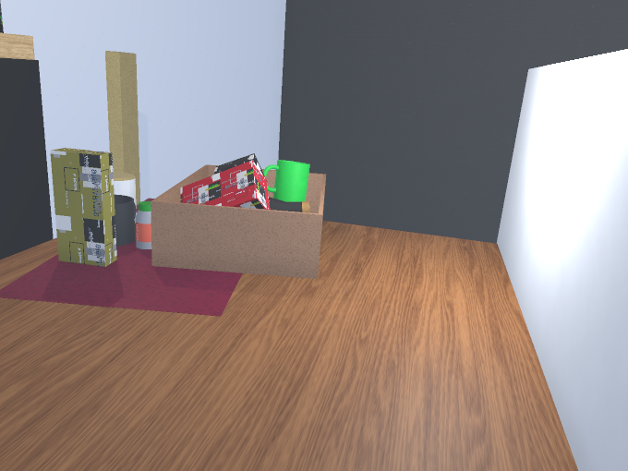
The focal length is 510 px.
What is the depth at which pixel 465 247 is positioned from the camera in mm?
1173

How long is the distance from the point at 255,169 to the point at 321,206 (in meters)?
0.14

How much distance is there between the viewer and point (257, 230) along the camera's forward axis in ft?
2.97

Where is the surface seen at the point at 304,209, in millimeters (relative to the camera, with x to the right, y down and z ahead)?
(-22, -59, 1158)

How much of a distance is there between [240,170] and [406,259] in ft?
1.27

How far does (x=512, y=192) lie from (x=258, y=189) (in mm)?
562

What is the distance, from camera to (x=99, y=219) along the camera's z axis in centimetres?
88.8

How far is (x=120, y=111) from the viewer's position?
2.72 metres

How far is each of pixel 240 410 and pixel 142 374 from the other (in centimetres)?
13.5

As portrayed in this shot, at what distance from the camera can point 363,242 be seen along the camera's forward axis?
1159 millimetres

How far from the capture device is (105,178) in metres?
0.88

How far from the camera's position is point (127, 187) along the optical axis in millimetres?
1120

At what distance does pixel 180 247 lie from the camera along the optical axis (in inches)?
36.25

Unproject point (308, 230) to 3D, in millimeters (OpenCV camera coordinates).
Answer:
(-9, -9, 902)

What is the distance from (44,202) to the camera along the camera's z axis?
148.3 centimetres

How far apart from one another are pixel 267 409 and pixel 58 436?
204 mm

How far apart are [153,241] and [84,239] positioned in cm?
11.7

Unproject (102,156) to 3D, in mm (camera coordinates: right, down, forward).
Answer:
(-352, -132, 864)
